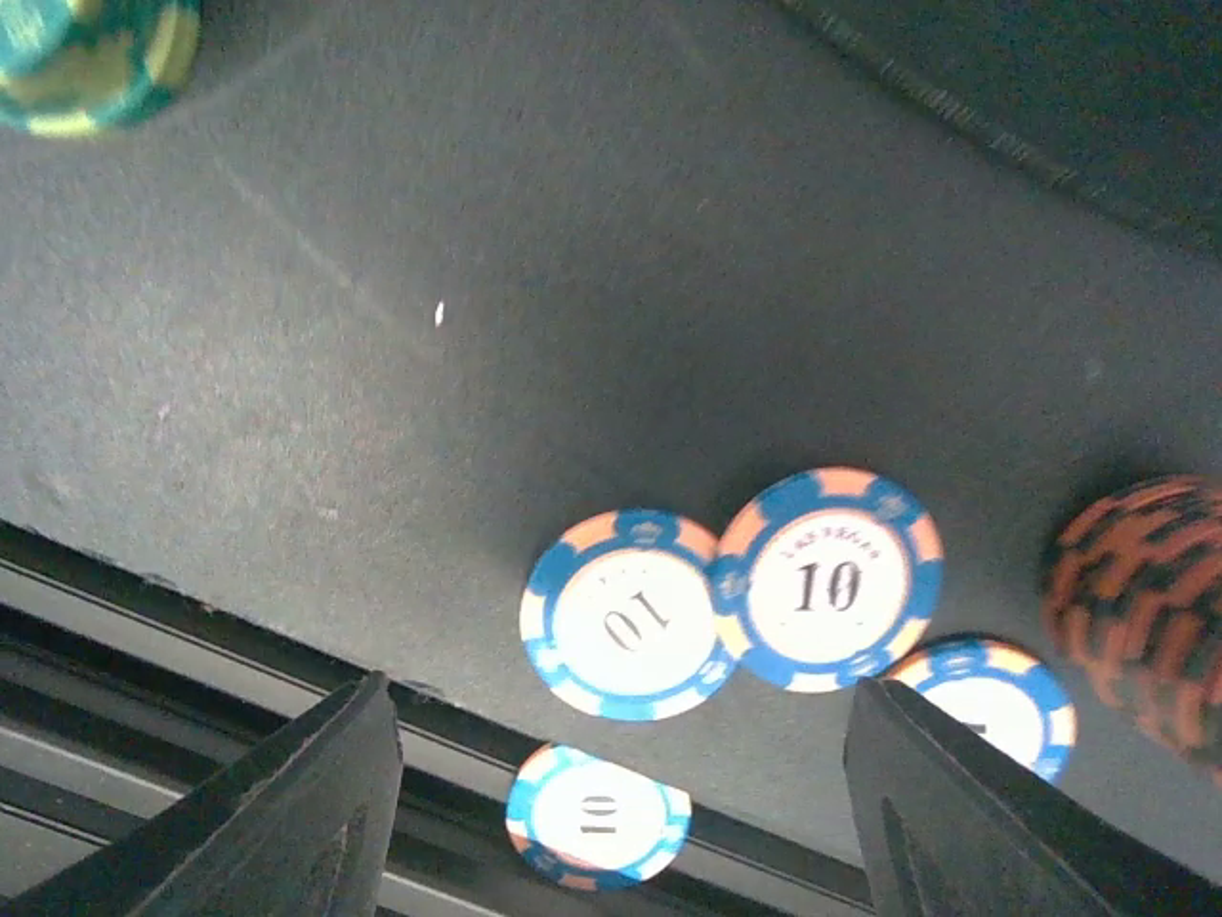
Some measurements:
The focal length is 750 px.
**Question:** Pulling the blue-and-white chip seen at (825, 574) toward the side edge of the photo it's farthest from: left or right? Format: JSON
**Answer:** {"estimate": "left"}

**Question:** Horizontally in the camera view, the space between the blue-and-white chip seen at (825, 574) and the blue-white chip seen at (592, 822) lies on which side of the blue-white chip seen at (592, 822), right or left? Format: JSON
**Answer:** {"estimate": "right"}

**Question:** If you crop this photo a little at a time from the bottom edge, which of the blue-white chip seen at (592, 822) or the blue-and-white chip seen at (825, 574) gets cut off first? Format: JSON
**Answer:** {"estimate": "the blue-white chip"}

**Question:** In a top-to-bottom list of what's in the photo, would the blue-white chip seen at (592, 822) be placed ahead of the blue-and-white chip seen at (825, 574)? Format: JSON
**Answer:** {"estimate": "no"}

